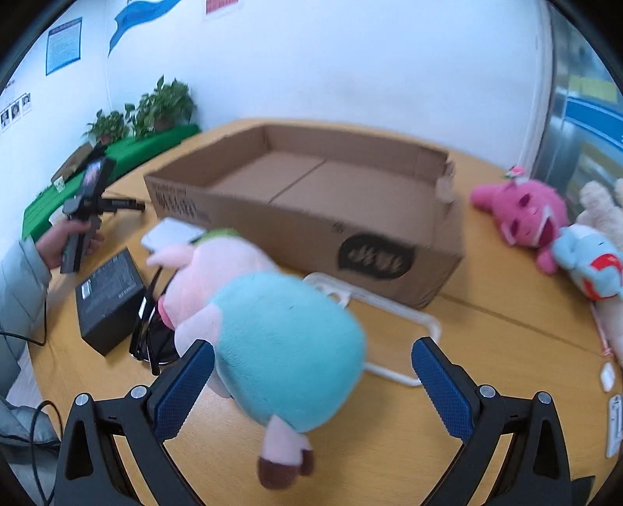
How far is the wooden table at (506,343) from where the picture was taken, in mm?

Roughly 195 millimetres.

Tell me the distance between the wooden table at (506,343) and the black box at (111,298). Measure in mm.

Approximately 427 millimetres.

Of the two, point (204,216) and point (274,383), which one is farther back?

Point (204,216).

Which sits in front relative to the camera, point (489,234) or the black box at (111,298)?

The nearer one is the black box at (111,298).

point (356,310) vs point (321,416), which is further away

That's point (356,310).

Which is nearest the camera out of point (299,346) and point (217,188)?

I'd say point (299,346).

